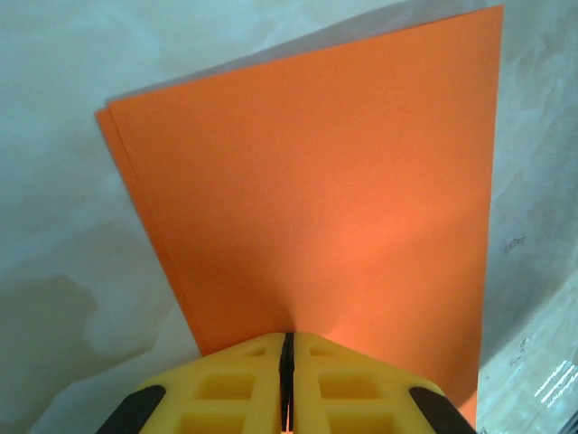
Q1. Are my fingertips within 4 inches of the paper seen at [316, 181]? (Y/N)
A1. Y

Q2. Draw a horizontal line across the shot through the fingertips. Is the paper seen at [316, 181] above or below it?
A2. above

